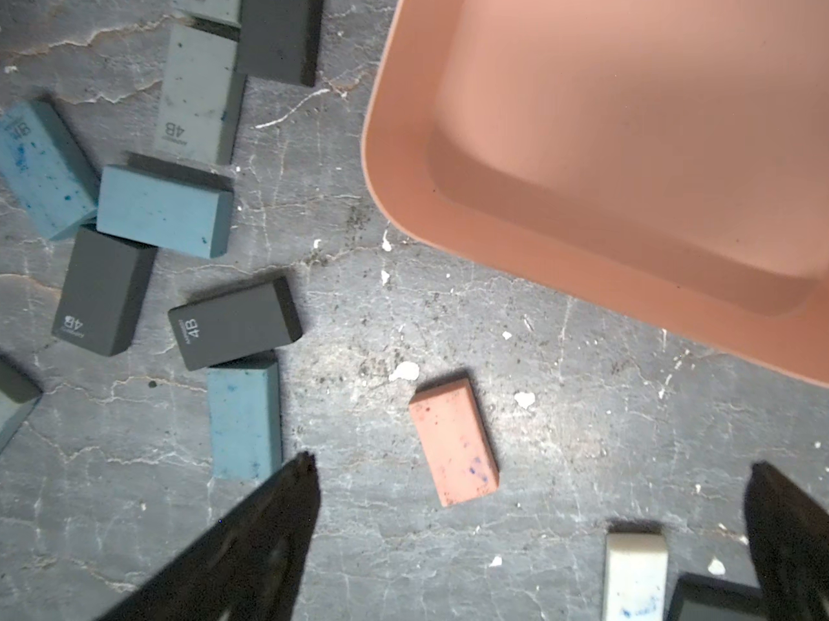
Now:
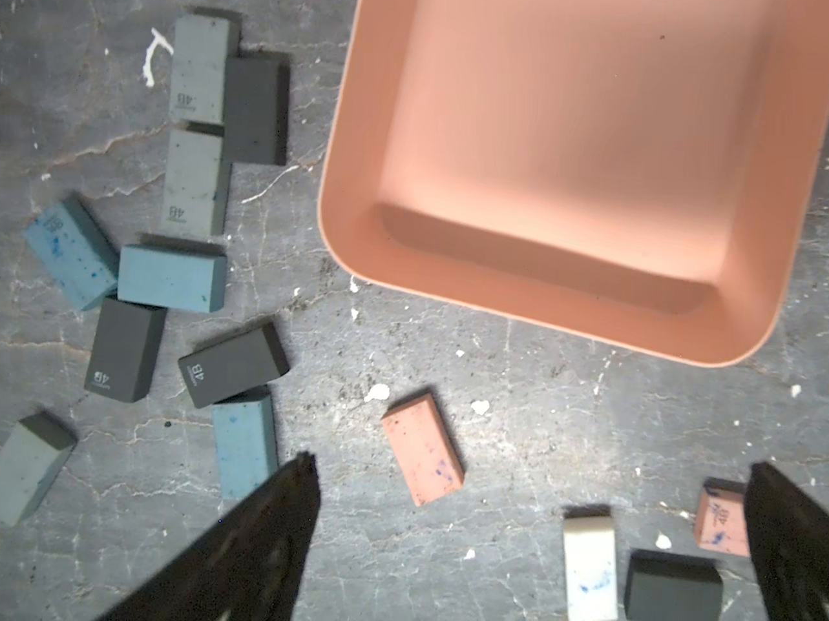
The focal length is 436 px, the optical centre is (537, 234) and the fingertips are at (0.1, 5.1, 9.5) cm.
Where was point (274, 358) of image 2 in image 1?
[285, 321]
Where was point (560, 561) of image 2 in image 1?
[599, 578]
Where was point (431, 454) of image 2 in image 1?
[465, 449]
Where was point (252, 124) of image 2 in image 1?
[276, 30]
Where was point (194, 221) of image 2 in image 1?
[197, 144]
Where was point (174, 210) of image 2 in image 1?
[172, 127]
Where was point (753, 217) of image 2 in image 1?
out of view
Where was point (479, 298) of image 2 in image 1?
[538, 273]
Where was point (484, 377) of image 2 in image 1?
[533, 366]
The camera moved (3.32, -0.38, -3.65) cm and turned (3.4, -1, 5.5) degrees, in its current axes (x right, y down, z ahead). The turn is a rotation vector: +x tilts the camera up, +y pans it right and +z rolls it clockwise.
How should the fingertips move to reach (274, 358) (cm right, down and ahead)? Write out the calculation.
In image 1: (285, 321)
Lens distortion: small
Without the rotation = (285, 321) rotated by (-3.4, 1, -5.5) degrees = (302, 371)
Parallax in x = 302 - 274 = 28 px
Pixels from centre = 302 - 537 = -235 px
Depth = (focal length * move right - pixels from centre * move ahead) / parallax = (436 * 3.32 - (-235) * (-3.65)) / 28 = (1447.52 - 857.75) / 28 = 589.77 / 28 = 21.1 cm
Right of the camera: about -12.7 cm
Down from the camera: about 5.6 cm
From the fingertips = (right, down, depth) - fingertips = (-12.7, 5.6, 21.1) - (0.1, 5.1, 9.5) = (-12.8, 0.5, 11.6) cm
Between the fingers? no
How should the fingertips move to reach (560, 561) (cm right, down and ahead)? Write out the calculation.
In image 1: (599, 578)
Lens distortion: small
Without the rotation = (599, 578) rotated by (-3.4, 1, -5.5) degrees = (646, 615)
Parallax in x = 646 - 560 = 86 px
Pixels from centre = 646 - 537 = 109 px
Depth = (focal length * move right - pixels from centre * move ahead) / parallax = (436 * 3.32 - 109 * (-3.65)) / 86 = (1447.52 - (-397.85)) / 86 = 1845.37 / 86 = 21.5 cm
Right of the camera: about 1.2 cm
Down from the camera: about 15.1 cm
From the fingertips = (right, down, depth) - fingertips = (1.2, 15.1, 21.5) - (0.1, 5.1, 9.5) = (1.1, 10.0, 12.0) cm
Between the fingers? no
